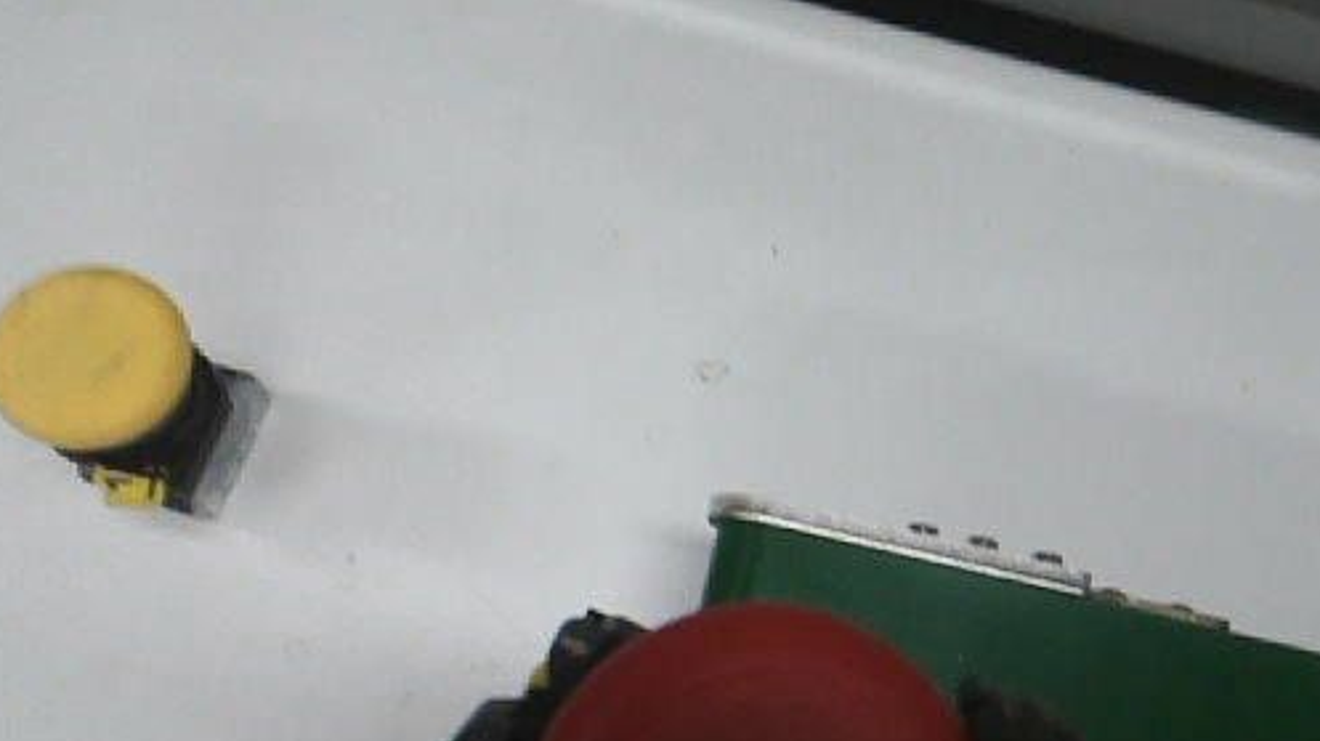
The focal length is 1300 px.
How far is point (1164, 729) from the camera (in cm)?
28.0
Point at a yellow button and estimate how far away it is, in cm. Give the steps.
Location: (88, 349)
Edges: (88, 269), (88, 450)
Size in pixels = 450 - 269 = 181 px
Physical size: about 3.6 cm
Depth = focal length * physical size / size in pixels = 1300 * 3.6 / 181 = 25.9 cm
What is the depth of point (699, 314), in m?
0.356
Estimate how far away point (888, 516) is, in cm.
35.1
